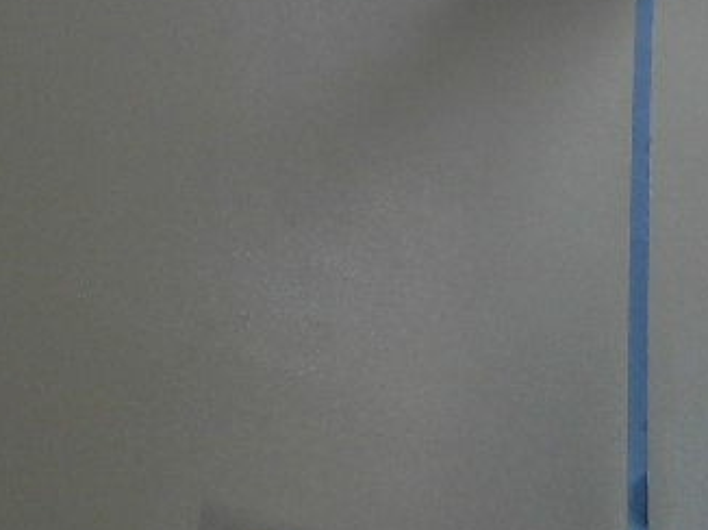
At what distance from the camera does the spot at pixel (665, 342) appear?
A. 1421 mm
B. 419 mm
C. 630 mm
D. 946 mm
B
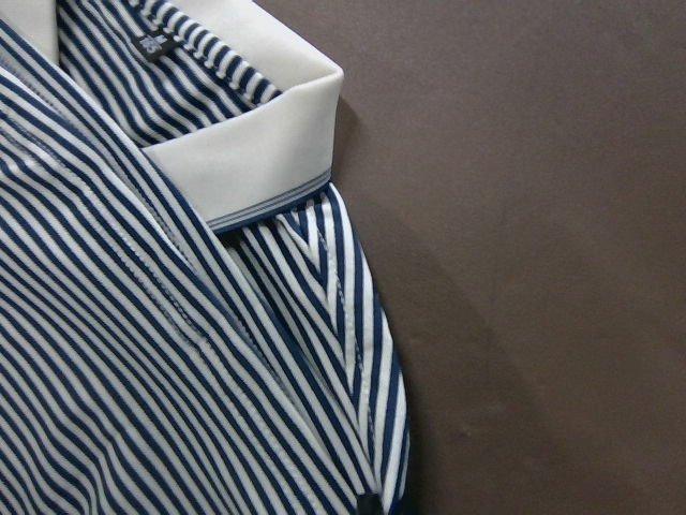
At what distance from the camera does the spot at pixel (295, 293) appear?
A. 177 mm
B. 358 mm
A
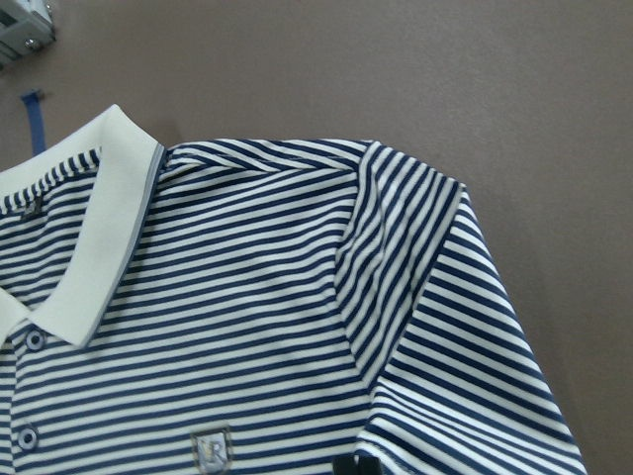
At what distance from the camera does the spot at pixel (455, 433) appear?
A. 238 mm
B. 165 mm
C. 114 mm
B
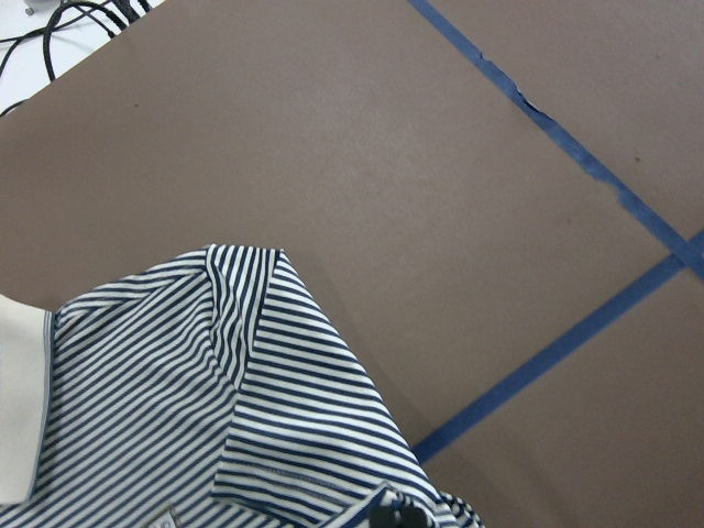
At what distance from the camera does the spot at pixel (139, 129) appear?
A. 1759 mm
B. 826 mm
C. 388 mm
C
